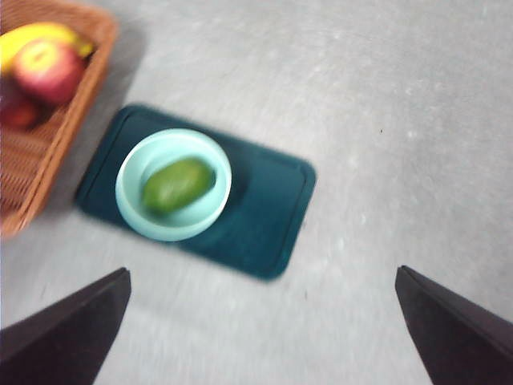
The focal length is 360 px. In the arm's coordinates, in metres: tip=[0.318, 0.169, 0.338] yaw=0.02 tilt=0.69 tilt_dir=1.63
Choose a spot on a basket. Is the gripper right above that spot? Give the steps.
Basket: at (33, 154)
Going straight down, the gripper lands at: (268, 302)
Error right in the picture ~ -0.281 m
Error up in the picture ~ 0.164 m
Picture right, in the arm's axes = (cos(yaw), sin(yaw)) = (cos(0.02), sin(0.02)) = (1.000, 0.020)
Picture up, in the arm's axes = (-sin(yaw), cos(yaw)) = (-0.020, 1.000)
Move = error right * picture right + error up * picture up = -0.281 * (1.000, 0.020) + 0.164 * (-0.020, 1.000) = (-0.284, 0.158) m
Target = tip + move = (0.318, 0.169) + (-0.284, 0.158) = (0.034, 0.327) m
Distance to move = sqrt((-0.284)**2 + 0.158**2) = 0.325 m
Lined up (within 0.02 m)? 0.325 >= 0.02, so no
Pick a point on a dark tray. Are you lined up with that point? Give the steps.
Dark tray: at (252, 238)
Going straight down, the gripper lands at: (268, 302)
Error right in the picture ~ -0.021 m
Error up in the picture ~ 0.073 m
Picture right, in the arm's axes = (cos(yaw), sin(yaw)) = (cos(0.02), sin(0.02)) = (1.000, 0.020)
Picture up, in the arm's axes = (-sin(yaw), cos(yaw)) = (-0.020, 1.000)
Move = error right * picture right + error up * picture up = -0.021 * (1.000, 0.020) + 0.073 * (-0.020, 1.000) = (-0.022, 0.073) m
Target = tip + move = (0.318, 0.169) + (-0.022, 0.073) = (0.296, 0.242) m
Distance to move = sqrt((-0.022)**2 + 0.073**2) = 0.076 m
Lined up (within 0.02 m)? 0.076 >= 0.02, so no
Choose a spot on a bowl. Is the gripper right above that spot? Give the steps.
Bowl: at (159, 150)
Going straight down, the gripper lands at: (268, 302)
Error right in the picture ~ -0.126 m
Error up in the picture ~ 0.162 m
Picture right, in the arm's axes = (cos(yaw), sin(yaw)) = (cos(0.02), sin(0.02)) = (1.000, 0.020)
Picture up, in the arm's axes = (-sin(yaw), cos(yaw)) = (-0.020, 1.000)
Move = error right * picture right + error up * picture up = -0.126 * (1.000, 0.020) + 0.162 * (-0.020, 1.000) = (-0.129, 0.159) m
Target = tip + move = (0.318, 0.169) + (-0.129, 0.159) = (0.189, 0.328) m
Distance to move = sqrt((-0.129)**2 + 0.159**2) = 0.205 m
Lined up (within 0.02 m)? 0.205 >= 0.02, so no
